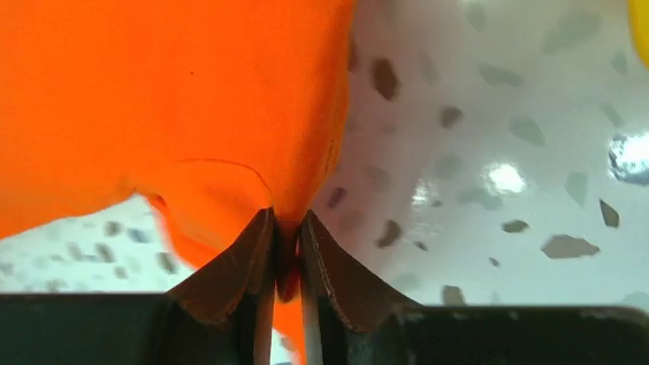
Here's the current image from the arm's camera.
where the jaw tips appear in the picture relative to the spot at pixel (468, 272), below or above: Above
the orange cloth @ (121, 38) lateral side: Left
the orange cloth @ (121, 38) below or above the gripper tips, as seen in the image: Above
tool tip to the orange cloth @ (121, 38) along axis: 155 millimetres
